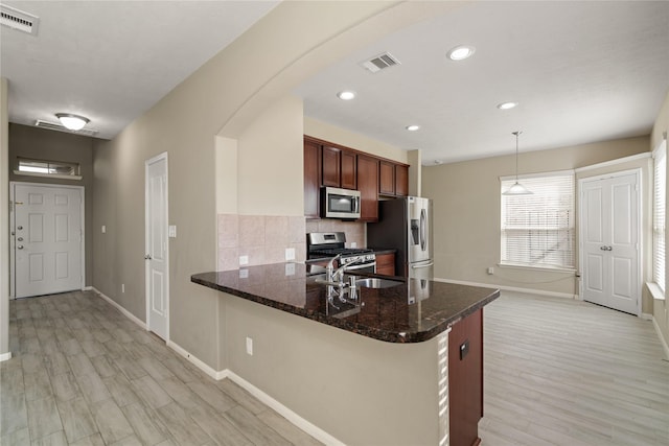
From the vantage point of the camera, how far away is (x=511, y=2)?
1.86 metres

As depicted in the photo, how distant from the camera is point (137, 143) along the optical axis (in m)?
3.94

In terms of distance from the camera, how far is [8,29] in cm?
217

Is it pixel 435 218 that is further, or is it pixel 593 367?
pixel 435 218

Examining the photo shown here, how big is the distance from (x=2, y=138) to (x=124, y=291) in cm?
221

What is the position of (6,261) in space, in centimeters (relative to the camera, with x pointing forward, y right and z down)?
(294, -304, 36)

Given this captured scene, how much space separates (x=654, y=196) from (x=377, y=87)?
13.1ft

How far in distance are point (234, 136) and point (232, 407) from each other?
2.08 meters

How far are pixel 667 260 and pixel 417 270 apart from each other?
2752 mm

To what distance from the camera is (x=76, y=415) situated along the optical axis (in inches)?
83.7

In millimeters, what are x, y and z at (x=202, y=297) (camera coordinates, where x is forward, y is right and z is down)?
(2730, -1142, 641)

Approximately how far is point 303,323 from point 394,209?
3398mm

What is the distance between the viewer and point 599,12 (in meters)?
1.95

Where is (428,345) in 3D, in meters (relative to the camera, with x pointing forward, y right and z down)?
(1.37, 0.41, 0.53)

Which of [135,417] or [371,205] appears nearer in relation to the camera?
[135,417]

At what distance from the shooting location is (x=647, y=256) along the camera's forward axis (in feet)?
14.0

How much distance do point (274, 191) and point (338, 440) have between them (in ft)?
6.69

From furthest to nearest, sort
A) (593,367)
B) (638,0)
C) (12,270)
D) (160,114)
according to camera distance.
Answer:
(12,270) > (160,114) > (593,367) > (638,0)

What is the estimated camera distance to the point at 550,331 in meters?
3.74

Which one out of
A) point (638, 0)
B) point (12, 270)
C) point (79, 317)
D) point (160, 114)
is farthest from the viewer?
point (12, 270)

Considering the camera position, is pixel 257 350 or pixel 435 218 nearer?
pixel 257 350

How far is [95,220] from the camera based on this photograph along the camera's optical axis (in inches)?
219

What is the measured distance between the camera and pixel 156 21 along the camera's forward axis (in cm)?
209
